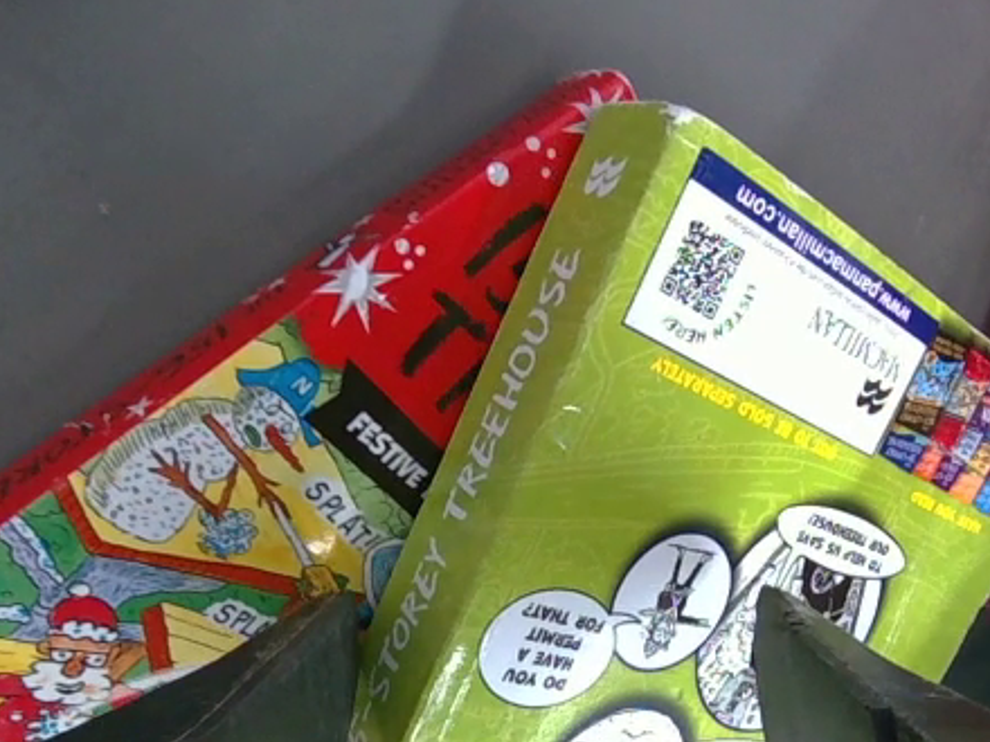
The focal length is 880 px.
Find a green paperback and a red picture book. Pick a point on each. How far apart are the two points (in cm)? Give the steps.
Green paperback: pixel (694, 635), depth: about 16.2 cm
Red picture book: pixel (154, 500), depth: about 12.7 cm
Offset in the image plane: about 8.8 cm
Depth offset = 16.2 - 12.7 = 3.5 cm
Straight-line distance = sqrt(offset in the image plane^2 + depth offset^2) = sqrt(8.8^2 + 3.5^2) = 9.5 cm
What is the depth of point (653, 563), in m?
0.152
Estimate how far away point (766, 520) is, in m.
0.162
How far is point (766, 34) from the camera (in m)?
0.175
